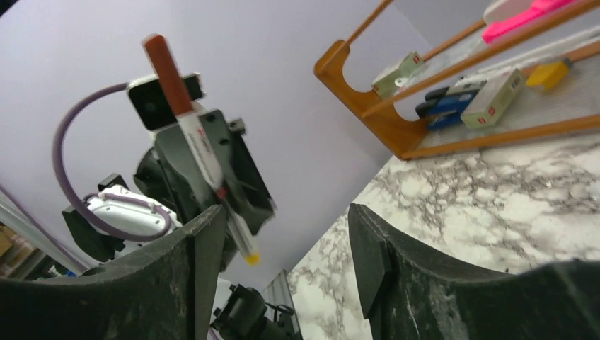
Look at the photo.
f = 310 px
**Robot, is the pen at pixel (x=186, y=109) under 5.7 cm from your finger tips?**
no

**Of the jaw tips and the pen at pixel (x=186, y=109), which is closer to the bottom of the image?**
the jaw tips

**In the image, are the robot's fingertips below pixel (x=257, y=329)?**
no

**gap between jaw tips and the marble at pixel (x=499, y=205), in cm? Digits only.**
37.2

